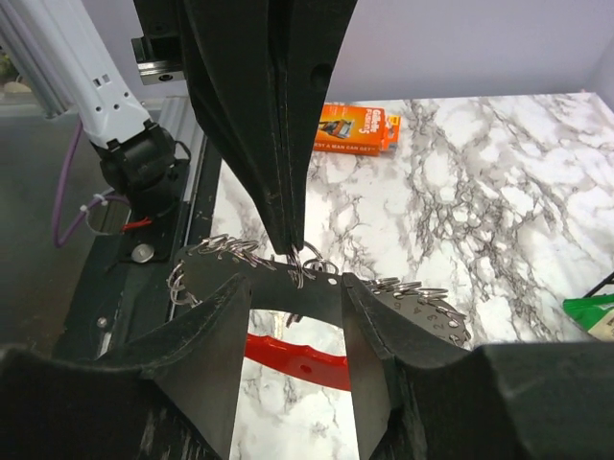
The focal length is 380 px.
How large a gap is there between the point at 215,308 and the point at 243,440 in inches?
13.02

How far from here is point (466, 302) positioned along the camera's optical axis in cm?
46.0

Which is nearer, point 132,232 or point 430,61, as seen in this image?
point 132,232

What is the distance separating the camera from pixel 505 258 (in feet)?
1.632

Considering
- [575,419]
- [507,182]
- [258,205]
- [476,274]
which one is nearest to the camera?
[575,419]

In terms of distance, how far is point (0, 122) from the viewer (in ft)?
2.303

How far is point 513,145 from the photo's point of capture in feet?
2.081

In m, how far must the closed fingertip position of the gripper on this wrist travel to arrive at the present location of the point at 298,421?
0.292

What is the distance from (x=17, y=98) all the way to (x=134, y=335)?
2.055 feet

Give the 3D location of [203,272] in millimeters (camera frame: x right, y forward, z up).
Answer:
(-56, 199, -21)

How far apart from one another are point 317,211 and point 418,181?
0.556 feet

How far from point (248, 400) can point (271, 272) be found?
0.888 ft

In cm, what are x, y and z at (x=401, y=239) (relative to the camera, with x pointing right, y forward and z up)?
(12.7, 52.0, -1.0)

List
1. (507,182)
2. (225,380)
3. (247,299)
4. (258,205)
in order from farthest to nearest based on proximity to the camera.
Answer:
(507,182) > (258,205) > (247,299) > (225,380)

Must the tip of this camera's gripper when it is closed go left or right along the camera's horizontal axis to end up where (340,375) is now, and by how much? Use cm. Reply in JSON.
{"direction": "right", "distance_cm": 2.3}

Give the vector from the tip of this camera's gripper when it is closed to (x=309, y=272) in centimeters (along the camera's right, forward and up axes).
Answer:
(0.6, 2.8, 0.1)

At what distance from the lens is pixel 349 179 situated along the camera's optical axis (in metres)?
0.593

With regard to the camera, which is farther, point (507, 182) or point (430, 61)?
point (430, 61)

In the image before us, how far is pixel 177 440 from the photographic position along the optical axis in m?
0.071

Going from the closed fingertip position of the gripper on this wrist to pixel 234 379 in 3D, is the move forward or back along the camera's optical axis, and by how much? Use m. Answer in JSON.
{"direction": "back", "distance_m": 0.029}

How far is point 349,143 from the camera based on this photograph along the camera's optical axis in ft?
2.022

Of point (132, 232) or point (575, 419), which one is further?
point (132, 232)

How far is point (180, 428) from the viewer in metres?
0.072

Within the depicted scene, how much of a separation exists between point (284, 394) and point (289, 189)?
0.316 m

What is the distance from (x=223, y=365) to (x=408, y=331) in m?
0.053

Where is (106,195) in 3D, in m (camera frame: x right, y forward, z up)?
(-0.314, 0.579, 0.056)

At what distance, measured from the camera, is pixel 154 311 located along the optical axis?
461mm
